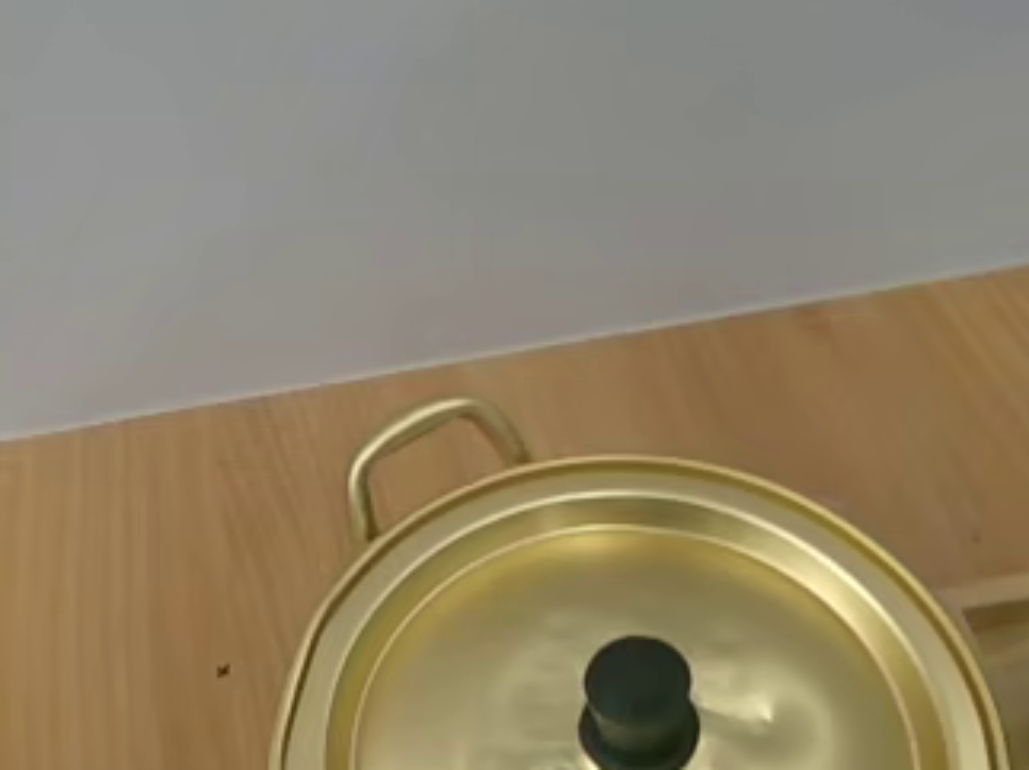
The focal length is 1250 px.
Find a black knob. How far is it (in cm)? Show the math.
Position in the image: (637, 726)
Edge pixels: (586, 709), (695, 709)
Size in pixels = 695 - 586 = 109 px
True size ~ 2.5 cm
Distance from the camera = focal length * true size / size in pixels = 1250 * 2.5 / 109 = 28.7 cm
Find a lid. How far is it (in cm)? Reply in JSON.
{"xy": [583, 634], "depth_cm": 32.1}
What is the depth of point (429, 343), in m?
0.455
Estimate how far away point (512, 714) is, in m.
0.305
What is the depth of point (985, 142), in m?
0.414
